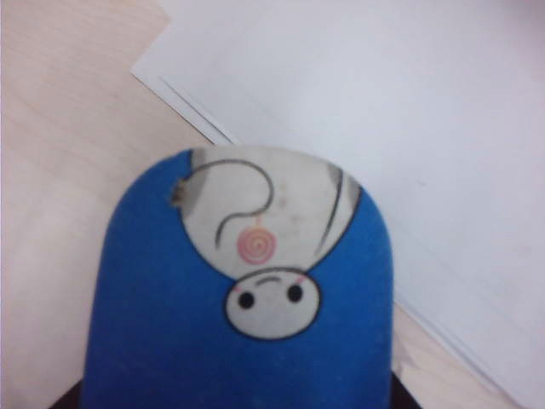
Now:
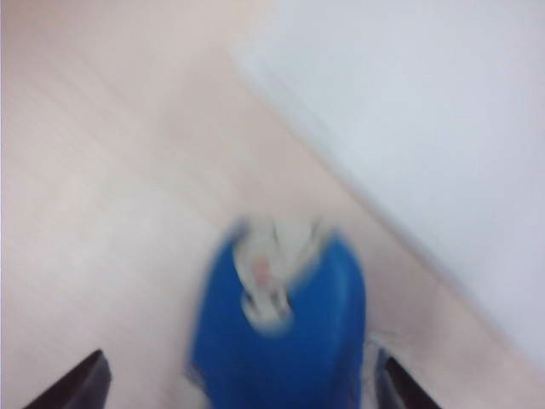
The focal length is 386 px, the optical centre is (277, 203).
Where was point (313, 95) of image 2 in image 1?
[207, 88]
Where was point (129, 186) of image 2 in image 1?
[39, 183]
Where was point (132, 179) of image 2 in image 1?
[42, 176]
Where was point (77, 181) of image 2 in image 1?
out of view
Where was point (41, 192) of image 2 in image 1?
out of view
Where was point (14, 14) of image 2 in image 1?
out of view
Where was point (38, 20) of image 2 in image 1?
out of view
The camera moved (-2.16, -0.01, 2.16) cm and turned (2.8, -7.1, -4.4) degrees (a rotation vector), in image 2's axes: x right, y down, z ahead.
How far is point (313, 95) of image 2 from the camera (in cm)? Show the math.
In image 1: (207, 88)
Lens distortion: small
With the camera's turn undone = (207, 88) rotated by (-2.8, 7.1, 4.4) degrees = (264, 107)
Shift in x = 264 - 313 = -49 px
Pixels from centre = 264 - 277 = -13 px
Depth = (focal length * move right - pixels from centre * move ahead) / shift = (386 * (-2.16) - (-13) * 2.16) / (-49) = (-833.76 - (-28.08)) / (-49) = -805.68 / (-49) = 16.4 cm
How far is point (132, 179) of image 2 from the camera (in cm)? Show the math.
In image 1: (42, 176)
Lens distortion: small
With the camera's turn undone = (42, 176) rotated by (-2.8, 7.1, 4.4) degrees = (106, 181)
Shift in x = 106 - 132 = -26 px
Pixels from centre = 106 - 277 = -171 px
Depth = (focal length * move right - pixels from centre * move ahead) / shift = (386 * (-2.16) - (-171) * 2.16) / (-26) = (-833.76 - (-369.36)) / (-26) = -464.4 / (-26) = 17.9 cm
